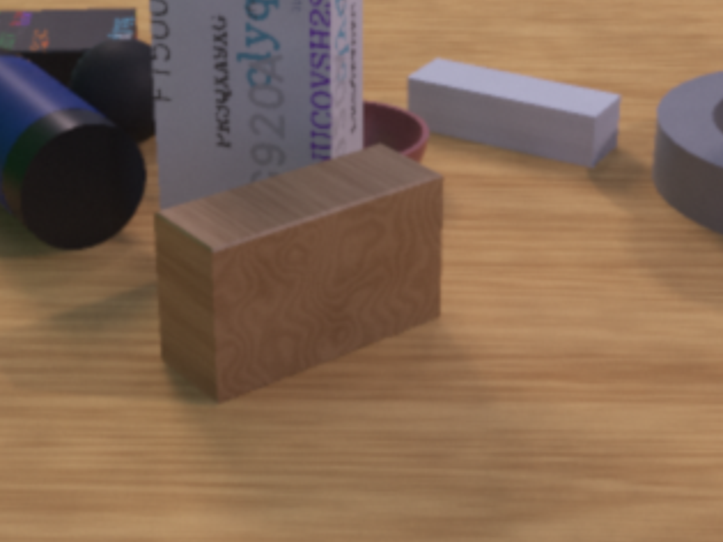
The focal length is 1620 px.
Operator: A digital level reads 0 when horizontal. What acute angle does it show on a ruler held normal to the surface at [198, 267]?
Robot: 0 deg
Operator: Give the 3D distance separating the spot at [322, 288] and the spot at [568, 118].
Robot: 6.6 inches
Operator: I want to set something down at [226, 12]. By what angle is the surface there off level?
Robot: 90 deg
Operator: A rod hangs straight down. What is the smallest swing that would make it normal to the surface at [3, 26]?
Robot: 0 deg
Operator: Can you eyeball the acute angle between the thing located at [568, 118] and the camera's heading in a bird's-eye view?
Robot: 60 deg
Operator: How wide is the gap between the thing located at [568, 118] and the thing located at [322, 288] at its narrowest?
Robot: 4.6 inches
